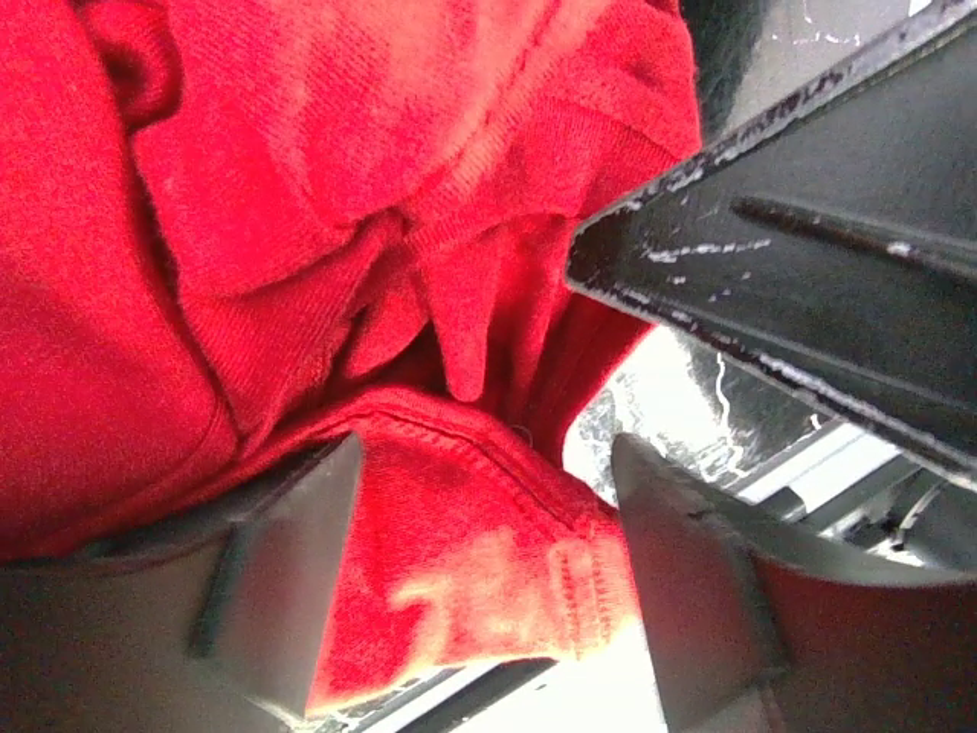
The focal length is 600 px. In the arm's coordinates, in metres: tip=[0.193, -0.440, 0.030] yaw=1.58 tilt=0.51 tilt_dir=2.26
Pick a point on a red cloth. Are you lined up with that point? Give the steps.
Red cloth: at (290, 316)
Where the gripper would land: (483, 449)
Error right in the picture ≈ -0.041 m
Error up in the picture ≈ 0.050 m
Picture right, in the arm's axes = (cos(yaw), sin(yaw)) = (cos(1.58), sin(1.58)) = (-0.009, 1.000)
Picture up, in the arm's axes = (-sin(yaw), cos(yaw)) = (-1.000, -0.009)
Move = error right · picture right + error up · picture up = -0.041 · (-0.009, 1.000) + 0.050 · (-1.000, -0.009) = (-0.050, -0.041) m
New position = tip + move = (0.193, -0.440) + (-0.050, -0.041) = (0.143, -0.481) m
Distance to move = √((-0.050)² + (-0.041)²) = 0.065 m
Lined up (within 0.02 m)? 0.065 ≥ 0.02, so no
